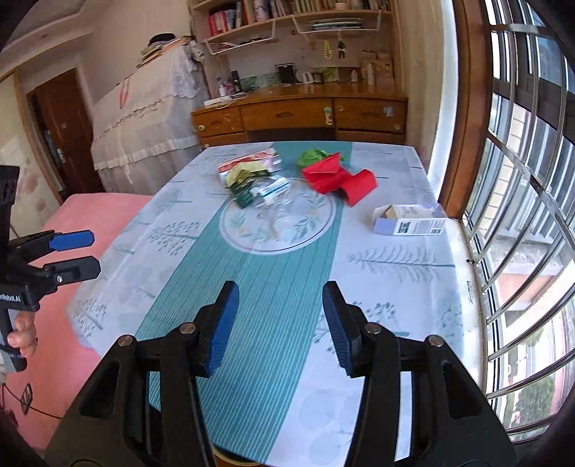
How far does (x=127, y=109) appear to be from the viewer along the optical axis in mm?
1296

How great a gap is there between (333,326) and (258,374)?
16.0cm

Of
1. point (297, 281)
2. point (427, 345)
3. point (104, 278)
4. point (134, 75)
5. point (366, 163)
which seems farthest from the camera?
point (134, 75)

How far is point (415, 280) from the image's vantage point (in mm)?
241

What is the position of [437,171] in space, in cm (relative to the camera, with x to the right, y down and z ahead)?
(54.2, -19.1, 61.0)

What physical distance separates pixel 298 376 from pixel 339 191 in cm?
31.9

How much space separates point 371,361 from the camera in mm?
60

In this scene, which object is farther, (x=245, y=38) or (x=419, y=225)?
(x=245, y=38)

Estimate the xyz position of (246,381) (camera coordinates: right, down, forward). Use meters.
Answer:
(-0.036, 0.163, 0.189)

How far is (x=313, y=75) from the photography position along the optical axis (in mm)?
1181

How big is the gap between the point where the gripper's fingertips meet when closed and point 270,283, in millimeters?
157

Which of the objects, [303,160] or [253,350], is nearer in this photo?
[253,350]

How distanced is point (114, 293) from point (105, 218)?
72.1 cm

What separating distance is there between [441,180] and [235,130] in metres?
1.060

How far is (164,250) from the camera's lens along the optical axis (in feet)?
1.182

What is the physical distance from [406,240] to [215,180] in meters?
0.430

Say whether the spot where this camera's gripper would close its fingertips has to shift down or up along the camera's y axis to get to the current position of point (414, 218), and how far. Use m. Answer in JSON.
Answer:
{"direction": "up", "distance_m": 0.048}

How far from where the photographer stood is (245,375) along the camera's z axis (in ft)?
0.638

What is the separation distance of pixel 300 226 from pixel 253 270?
0.344 ft

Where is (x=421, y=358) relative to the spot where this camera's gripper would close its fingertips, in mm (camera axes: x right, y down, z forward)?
(52, 13, -70)

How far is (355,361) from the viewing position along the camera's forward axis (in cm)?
6.4

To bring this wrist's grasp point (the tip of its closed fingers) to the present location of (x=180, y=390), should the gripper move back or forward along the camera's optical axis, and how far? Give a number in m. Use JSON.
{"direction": "back", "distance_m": 0.084}

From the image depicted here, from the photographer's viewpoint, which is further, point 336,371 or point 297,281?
point 297,281

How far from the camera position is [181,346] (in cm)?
6.5

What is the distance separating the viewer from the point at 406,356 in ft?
0.203

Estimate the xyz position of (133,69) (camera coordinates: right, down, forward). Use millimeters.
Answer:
(-1305, -1384, 1250)

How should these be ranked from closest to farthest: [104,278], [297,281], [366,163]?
[297,281]
[104,278]
[366,163]
